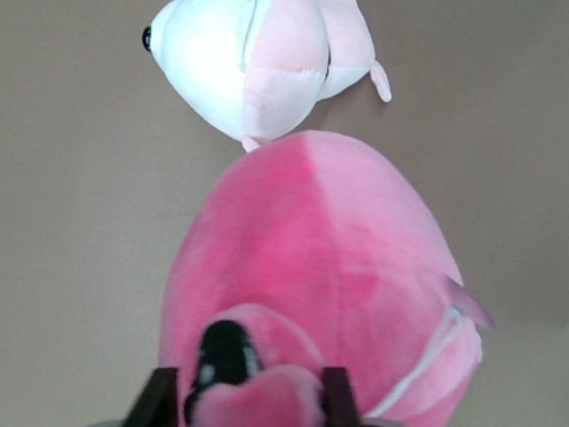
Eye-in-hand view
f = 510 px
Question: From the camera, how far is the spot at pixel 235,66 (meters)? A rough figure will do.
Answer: 0.29 meters

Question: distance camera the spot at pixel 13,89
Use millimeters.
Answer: 472 millimeters

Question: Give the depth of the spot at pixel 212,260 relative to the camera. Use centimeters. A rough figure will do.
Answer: 18 centimeters

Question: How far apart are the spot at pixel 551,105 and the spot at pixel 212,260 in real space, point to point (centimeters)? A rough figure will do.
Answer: 39 centimeters

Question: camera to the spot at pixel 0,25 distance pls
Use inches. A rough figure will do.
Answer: 18 inches

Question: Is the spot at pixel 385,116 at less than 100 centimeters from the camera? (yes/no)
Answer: yes

